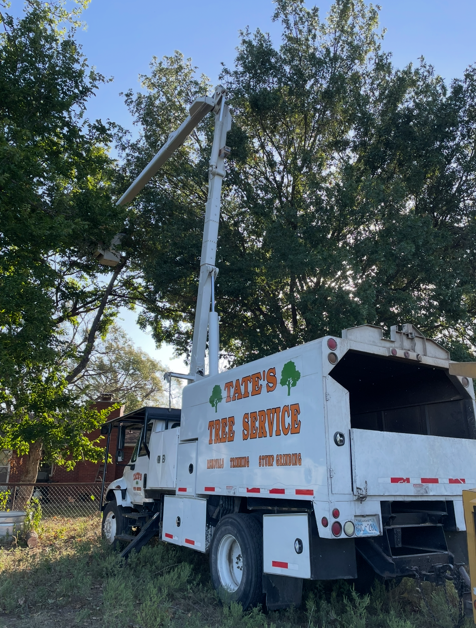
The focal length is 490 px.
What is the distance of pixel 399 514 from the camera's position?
539 centimetres

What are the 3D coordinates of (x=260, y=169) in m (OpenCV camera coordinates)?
(0.78, -4.91, 16.81)

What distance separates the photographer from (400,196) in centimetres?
1307

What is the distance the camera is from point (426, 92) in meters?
15.1

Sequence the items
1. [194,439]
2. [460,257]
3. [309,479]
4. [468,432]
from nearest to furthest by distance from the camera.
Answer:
[309,479], [468,432], [194,439], [460,257]

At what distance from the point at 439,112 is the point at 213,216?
8182 mm

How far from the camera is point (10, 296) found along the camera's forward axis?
33.3ft

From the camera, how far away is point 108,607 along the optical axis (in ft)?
18.2

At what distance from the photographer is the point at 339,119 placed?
1647 centimetres

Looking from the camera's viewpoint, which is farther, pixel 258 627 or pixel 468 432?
pixel 468 432

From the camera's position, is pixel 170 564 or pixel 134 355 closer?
pixel 170 564

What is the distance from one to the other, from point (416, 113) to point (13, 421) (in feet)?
47.0

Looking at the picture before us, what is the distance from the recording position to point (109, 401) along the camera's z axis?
79.4 feet

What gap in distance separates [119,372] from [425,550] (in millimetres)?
31880

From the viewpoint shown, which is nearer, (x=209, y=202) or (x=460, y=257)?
(x=209, y=202)

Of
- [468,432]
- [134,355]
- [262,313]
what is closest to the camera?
[468,432]

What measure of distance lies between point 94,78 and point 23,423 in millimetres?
9787

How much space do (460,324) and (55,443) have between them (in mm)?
11501

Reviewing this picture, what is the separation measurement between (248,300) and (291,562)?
1107 centimetres

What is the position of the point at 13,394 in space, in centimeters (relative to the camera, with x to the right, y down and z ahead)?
(-564, 203, 1244)

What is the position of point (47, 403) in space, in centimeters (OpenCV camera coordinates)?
(-486, 229, 1259)

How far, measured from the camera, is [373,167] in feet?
50.8

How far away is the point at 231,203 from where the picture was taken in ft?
54.5
